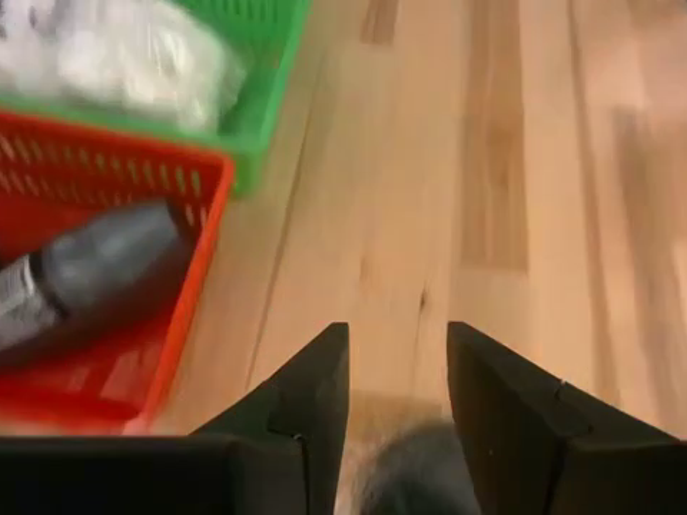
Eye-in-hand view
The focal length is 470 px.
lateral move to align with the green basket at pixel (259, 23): 6.8 centimetres to the left
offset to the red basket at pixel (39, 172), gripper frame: 16.0 centimetres to the left, 2.2 centimetres up and 11.7 centimetres forward
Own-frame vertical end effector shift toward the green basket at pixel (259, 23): up
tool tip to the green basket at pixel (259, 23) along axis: 19.3 centimetres
